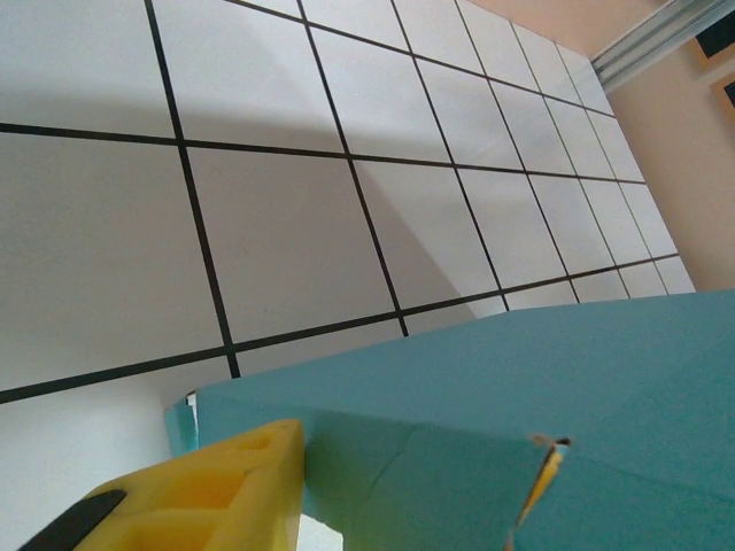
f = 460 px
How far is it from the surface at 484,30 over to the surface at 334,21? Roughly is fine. roughly 0.21 m
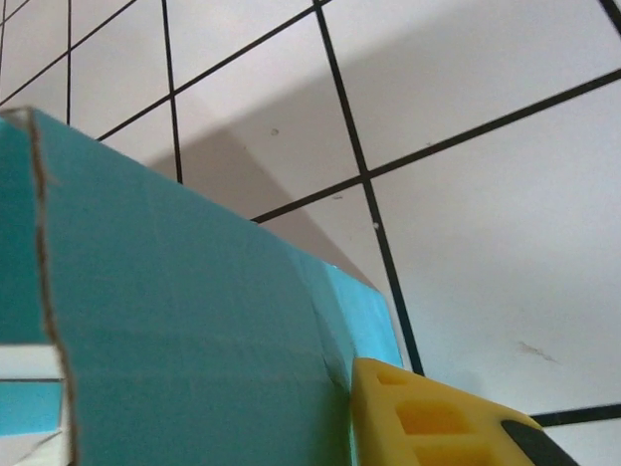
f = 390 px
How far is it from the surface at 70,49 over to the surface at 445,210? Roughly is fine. roughly 0.32 m
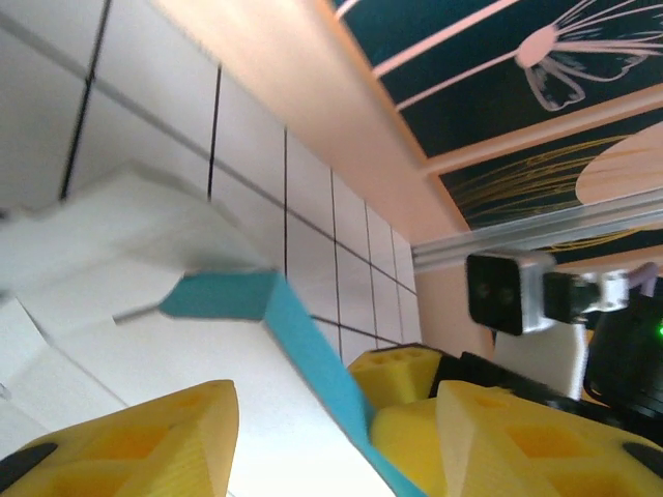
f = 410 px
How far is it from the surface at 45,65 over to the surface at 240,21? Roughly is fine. roughly 0.15 m
